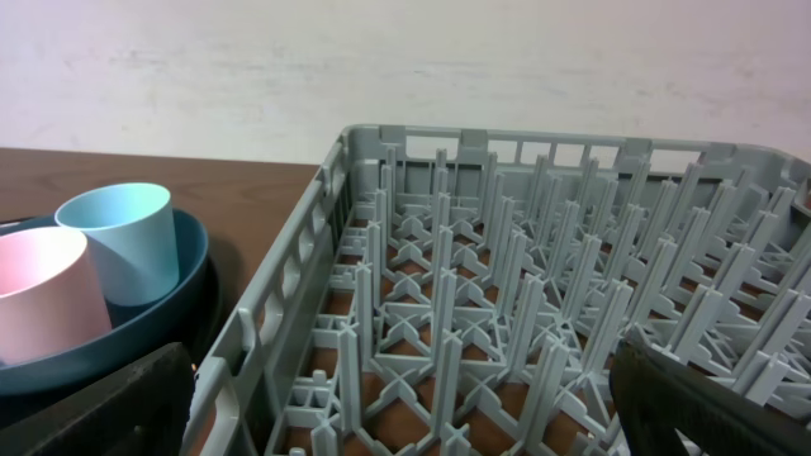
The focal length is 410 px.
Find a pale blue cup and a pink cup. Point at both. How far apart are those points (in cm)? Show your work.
Pale blue cup: pixel (145, 232), depth ~ 31.3 cm
Pink cup: pixel (55, 317), depth ~ 24.3 cm
Difference across the image ~ 5.1 cm
Depth difference = 31.3 - 24.3 = 7.0 cm
Distance = sqrt(difference across the image**2 + depth difference**2) = sqrt(5.1**2 + 7.0**2) = 8.7 cm
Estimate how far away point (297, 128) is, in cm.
59.6
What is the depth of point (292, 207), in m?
0.51
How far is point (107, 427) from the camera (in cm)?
6.5
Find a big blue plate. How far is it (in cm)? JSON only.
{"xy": [145, 322], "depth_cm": 27.3}
